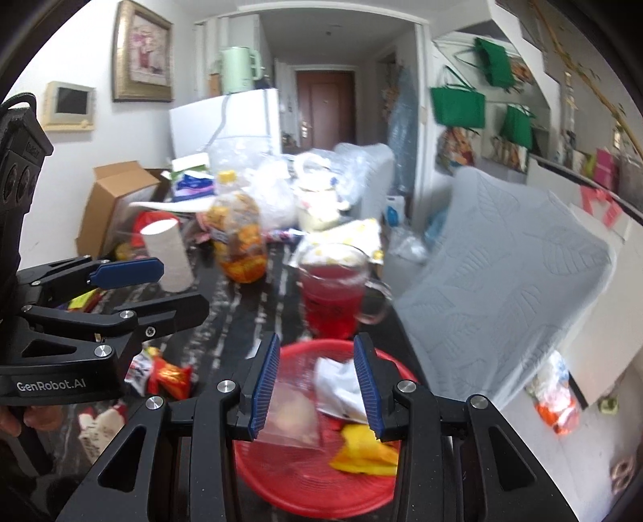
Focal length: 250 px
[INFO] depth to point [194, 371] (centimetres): 28.2
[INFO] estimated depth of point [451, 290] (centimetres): 49.4
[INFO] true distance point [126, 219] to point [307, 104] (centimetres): 355.4
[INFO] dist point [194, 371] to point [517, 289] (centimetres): 53.6
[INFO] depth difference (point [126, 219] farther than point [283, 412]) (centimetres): 32.3
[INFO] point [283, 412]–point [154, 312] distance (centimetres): 14.0
